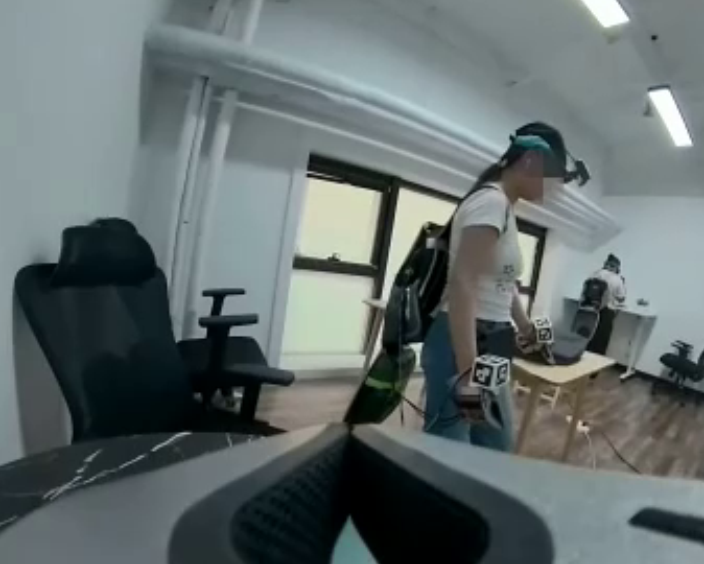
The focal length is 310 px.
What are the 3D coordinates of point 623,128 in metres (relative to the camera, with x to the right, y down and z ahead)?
(3.782, -2.108, 3.297)

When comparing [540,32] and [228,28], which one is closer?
[228,28]

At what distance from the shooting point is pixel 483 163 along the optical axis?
8.454ft

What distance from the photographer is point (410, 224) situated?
10.125 ft

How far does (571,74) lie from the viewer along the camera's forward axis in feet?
8.734

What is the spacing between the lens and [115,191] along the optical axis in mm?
1392

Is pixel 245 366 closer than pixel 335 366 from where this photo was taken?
Yes

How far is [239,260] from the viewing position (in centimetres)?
218.5

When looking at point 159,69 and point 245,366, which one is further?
point 159,69

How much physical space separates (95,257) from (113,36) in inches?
34.69

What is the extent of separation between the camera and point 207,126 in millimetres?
1785

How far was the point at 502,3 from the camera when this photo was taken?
201.4 centimetres

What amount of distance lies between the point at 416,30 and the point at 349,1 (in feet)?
2.189

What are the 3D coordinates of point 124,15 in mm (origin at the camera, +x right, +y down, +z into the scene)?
(-903, -1061, 838)

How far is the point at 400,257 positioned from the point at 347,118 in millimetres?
1483

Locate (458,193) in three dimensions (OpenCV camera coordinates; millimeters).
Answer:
(1135, -943, 3173)

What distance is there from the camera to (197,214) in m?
1.819

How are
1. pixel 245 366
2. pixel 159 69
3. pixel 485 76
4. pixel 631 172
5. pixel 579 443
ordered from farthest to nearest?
1. pixel 631 172
2. pixel 485 76
3. pixel 579 443
4. pixel 159 69
5. pixel 245 366

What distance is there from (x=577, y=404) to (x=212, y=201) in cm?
247.3

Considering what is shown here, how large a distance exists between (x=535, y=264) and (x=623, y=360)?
6.111 feet

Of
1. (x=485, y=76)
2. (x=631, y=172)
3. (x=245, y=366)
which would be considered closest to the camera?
(x=245, y=366)

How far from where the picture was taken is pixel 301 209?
2343mm

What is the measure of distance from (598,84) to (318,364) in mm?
4263
